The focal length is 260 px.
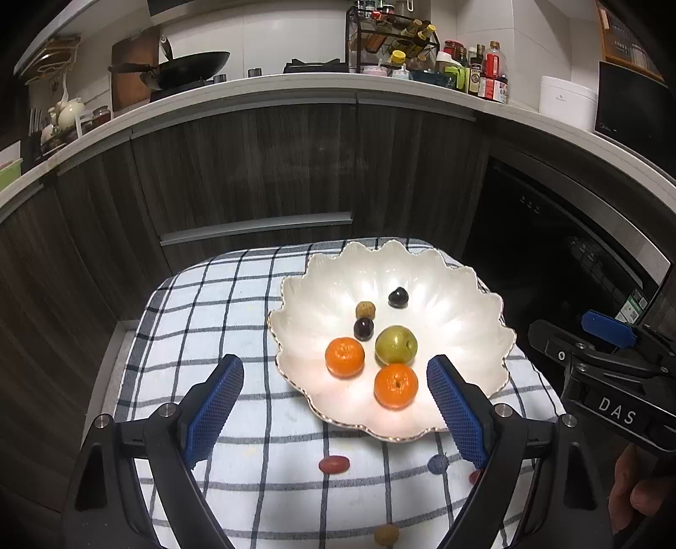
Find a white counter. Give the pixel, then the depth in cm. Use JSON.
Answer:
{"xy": [296, 85], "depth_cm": 44.1}

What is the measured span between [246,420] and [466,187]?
0.830 meters

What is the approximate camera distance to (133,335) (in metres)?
0.863

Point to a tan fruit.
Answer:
(385, 535)

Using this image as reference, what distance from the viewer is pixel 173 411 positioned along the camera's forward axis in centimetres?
6.7

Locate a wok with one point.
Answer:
[190, 70]

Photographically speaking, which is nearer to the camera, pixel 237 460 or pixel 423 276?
pixel 237 460

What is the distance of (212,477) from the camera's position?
0.188 meters

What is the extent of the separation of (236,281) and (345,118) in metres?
0.458

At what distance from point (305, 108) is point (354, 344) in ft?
1.768

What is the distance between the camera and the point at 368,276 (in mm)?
384

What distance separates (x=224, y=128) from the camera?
0.494 meters

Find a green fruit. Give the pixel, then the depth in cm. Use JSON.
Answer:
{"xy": [396, 345], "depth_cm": 26.8}

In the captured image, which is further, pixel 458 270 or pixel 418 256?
pixel 418 256

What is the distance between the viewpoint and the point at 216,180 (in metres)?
0.579

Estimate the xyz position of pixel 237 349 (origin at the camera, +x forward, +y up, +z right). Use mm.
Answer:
(314, -81, -127)

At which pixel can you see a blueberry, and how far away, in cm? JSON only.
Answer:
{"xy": [438, 463], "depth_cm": 19.6}

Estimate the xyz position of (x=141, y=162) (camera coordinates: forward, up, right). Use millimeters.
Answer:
(484, 328, -507)

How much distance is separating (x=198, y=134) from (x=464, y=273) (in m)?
0.639

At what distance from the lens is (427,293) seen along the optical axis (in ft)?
1.205

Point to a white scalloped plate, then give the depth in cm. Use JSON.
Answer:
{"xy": [456, 296], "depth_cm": 34.1}

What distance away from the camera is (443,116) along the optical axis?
54.7 centimetres

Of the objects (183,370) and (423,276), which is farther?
(423,276)
